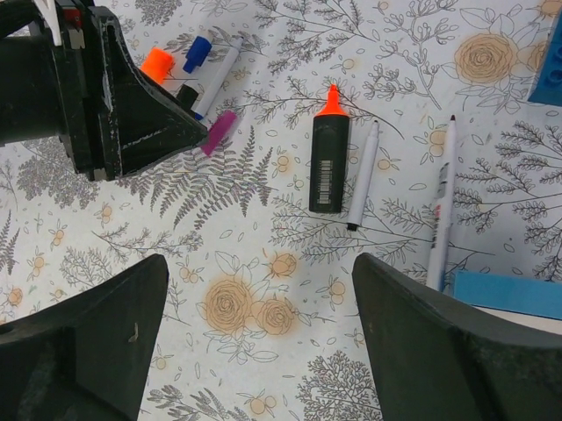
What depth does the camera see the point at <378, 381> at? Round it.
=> 0.12 meters
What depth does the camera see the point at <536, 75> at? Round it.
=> 0.26 meters
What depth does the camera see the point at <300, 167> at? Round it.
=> 0.30 meters
